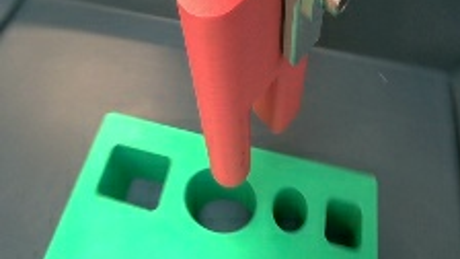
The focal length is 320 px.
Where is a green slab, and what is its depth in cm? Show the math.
Location: (307, 251)
Endpoints: (56, 232), (376, 232)
Size in the image = 376 - 56 = 320 px
Real size ≈ 23.7 cm
Depth = focal length * real size / size in the image = 320 * 23.7 / 320 = 23.7 cm
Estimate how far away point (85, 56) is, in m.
0.38
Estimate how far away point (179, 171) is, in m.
0.26
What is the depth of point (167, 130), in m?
0.27
